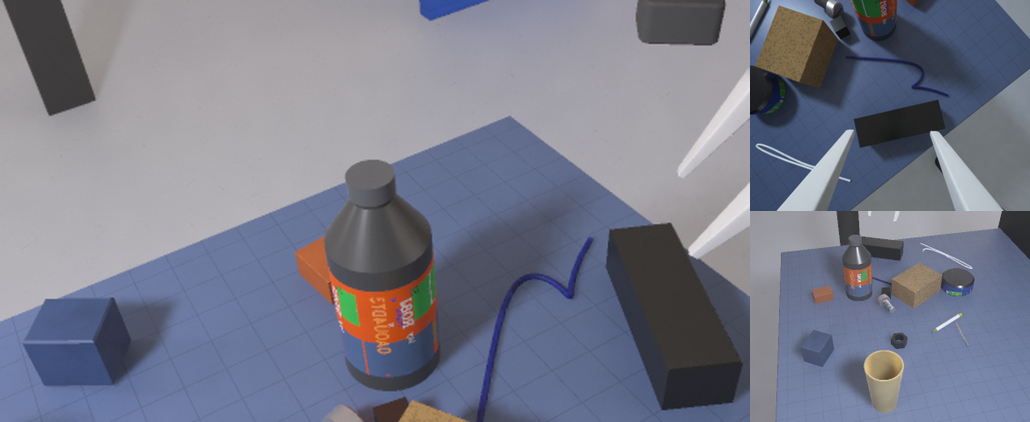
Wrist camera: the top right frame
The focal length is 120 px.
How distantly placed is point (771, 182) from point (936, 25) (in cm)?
43.6

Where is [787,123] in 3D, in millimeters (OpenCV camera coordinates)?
(-199, 36, 242)

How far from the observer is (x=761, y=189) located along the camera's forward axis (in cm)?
23.8

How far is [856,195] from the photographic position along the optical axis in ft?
0.76

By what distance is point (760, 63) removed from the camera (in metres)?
0.19

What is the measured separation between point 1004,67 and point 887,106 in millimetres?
231

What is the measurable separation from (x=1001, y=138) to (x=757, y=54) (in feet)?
4.10

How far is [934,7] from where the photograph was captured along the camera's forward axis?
242mm

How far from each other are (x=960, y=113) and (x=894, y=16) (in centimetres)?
20.3

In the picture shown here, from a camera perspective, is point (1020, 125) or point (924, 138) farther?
point (1020, 125)

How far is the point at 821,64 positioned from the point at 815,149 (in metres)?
0.16

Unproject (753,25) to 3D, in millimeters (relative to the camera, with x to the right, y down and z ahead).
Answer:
(-269, -156, 246)

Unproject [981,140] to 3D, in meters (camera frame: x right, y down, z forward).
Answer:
(0.638, 0.243, 0.865)

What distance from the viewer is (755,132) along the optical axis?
0.798 ft

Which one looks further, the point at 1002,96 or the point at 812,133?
the point at 1002,96

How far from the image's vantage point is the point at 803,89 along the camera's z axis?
24.4 centimetres

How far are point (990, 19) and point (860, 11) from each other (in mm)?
244

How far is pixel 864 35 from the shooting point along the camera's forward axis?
244 mm

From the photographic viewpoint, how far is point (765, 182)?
23.8 cm

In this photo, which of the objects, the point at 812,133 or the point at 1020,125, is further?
the point at 1020,125

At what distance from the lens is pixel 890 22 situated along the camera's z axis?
0.20m
